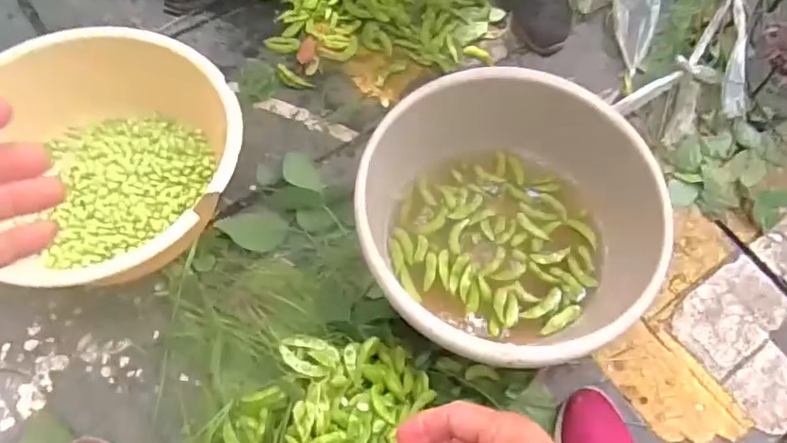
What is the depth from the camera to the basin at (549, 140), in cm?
71.2
